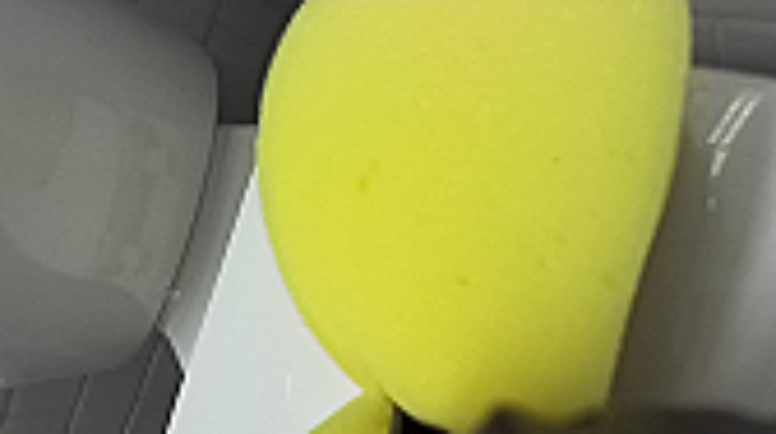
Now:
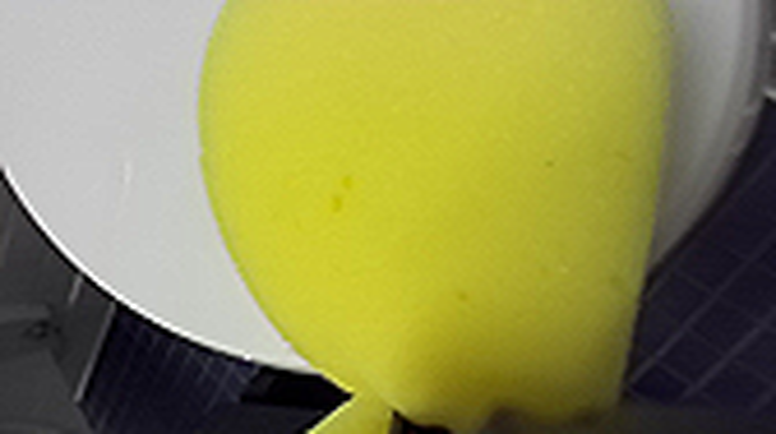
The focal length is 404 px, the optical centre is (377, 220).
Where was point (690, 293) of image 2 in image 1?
out of view
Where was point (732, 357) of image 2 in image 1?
out of view
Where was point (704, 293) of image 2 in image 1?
out of view
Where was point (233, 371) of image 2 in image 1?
out of view
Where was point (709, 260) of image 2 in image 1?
out of view
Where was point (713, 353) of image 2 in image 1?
out of view
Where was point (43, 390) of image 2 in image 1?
out of view
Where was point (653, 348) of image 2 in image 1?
out of view
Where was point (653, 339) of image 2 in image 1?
out of view
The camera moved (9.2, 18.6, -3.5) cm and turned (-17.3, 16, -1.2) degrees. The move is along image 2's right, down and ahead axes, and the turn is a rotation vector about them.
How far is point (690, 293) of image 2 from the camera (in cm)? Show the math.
In image 1: out of view, so can't triangulate
Depth: about 49.2 cm
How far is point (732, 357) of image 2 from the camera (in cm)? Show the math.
In image 1: out of view, so can't triangulate
Depth: about 47.9 cm
